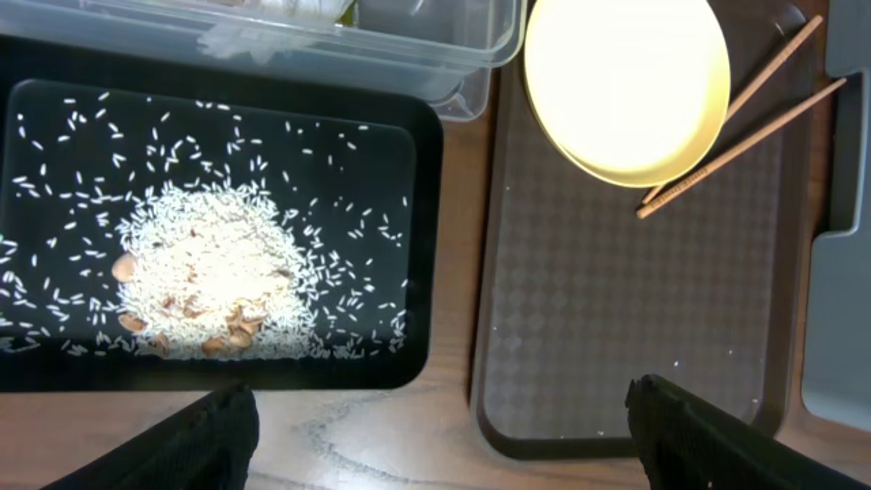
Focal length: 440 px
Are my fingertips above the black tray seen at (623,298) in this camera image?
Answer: No.
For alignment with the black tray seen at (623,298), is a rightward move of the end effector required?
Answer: Yes.
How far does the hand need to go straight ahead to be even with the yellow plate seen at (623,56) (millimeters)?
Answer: About 323 millimeters along the axis.
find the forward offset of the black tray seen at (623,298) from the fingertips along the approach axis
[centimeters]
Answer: It's 23.7 centimeters.
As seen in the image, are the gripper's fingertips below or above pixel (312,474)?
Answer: In the image, the gripper's fingertips are above pixel (312,474).
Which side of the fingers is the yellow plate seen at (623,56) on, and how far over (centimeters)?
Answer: It's 15.2 centimeters to the right.
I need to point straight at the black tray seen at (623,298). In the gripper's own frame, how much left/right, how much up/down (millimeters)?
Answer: It's 153 millimeters to the right and 127 millimeters down in the gripper's frame.
